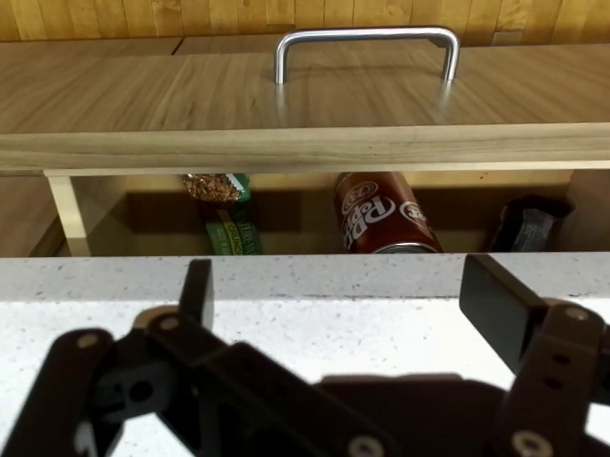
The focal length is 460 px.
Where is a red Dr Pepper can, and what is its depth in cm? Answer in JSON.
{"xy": [386, 227], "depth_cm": 27.9}
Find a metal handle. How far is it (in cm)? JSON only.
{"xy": [441, 33], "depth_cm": 26.3}
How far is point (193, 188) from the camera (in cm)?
34.5
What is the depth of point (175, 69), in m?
0.308
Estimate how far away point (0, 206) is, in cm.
36.8
